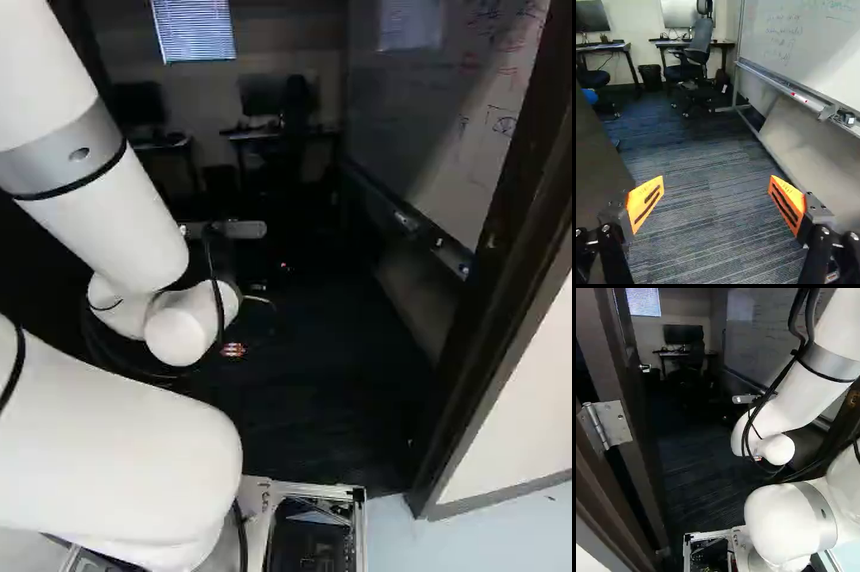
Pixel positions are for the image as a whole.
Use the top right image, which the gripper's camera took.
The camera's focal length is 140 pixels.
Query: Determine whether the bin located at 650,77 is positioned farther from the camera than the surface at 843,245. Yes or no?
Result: Yes
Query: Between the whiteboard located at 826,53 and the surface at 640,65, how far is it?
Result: ~2.81 metres
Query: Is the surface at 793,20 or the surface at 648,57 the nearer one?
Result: The surface at 793,20
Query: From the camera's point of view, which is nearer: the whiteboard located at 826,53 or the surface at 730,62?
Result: The whiteboard located at 826,53
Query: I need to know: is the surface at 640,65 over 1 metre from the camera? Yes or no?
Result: Yes
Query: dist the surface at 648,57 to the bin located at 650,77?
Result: ~0.37 metres
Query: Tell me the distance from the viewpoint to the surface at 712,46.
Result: ~2.35 metres
